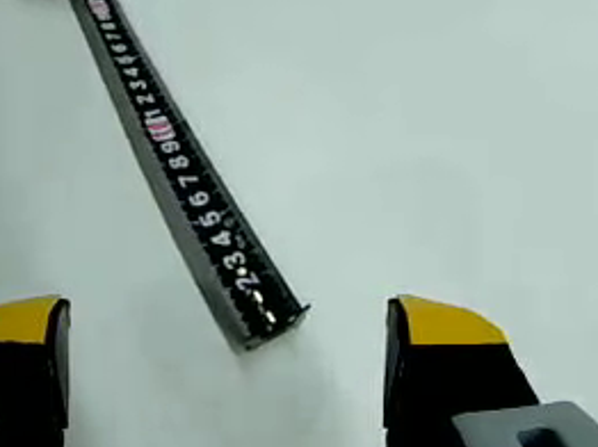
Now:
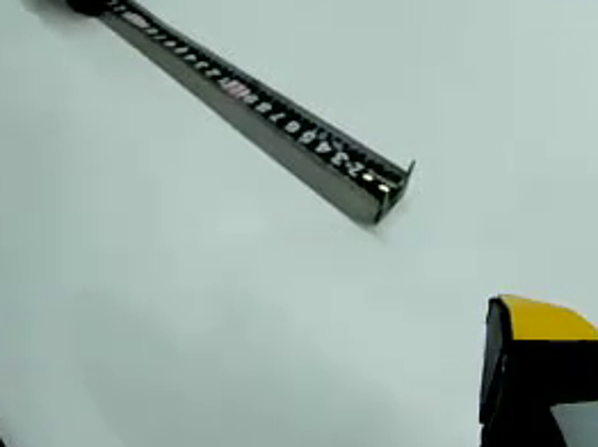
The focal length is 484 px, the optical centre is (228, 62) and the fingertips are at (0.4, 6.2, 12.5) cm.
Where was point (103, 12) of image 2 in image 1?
out of view
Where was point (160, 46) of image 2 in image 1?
[107, 49]
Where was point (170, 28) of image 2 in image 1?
[129, 26]
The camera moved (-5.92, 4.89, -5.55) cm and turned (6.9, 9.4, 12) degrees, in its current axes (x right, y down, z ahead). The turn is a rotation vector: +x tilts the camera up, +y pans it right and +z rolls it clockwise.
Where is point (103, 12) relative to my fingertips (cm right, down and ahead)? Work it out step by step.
Match in image 1: out of view, so can't triangulate
Depth ~ 33.2 cm
Right of the camera ~ -8.8 cm
Down from the camera ~ -3.5 cm
From the fingertips = (right, down, depth) - fingertips = (-8.8, -3.5, 33.2) - (0.4, 6.2, 12.5) = (-9.2, -9.7, 20.7) cm
Would the fingertips close on that exact spot? no
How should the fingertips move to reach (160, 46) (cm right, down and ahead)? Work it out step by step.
Match in image 1: (107, 49)
Lens distortion: small
Without the rotation = (107, 49) rotated by (-6.9, -9.4, -12) degrees = (24, 144)
Disparity in x = 24 - 160 = -136 px
Pixels from centre = 24 - 228 = -204 px
Depth = (focal length * move right - pixels from centre * move ahead) / disparity = (484 * (-5.92) - (-204) * (-5.55)) / (-136) = (-2865.28 - 1132.2) / (-136) = -3997.48 / (-136) = 29.4 cm
Right of the camera = (x - centre x) * depth / focal length = (160 - 228) * 29.4 / 484 = -4.1 cm
Down from the camera = (y - centre y) * depth / focal length = (46 - 62) * 29.4 / 484 = -1.0 cm
From the fingertips = (right, down, depth) - fingertips = (-4.1, -1.0, 29.4) - (0.4, 6.2, 12.5) = (-4.5, -7.2, 16.9) cm
Would the fingertips close on that exact spot? no
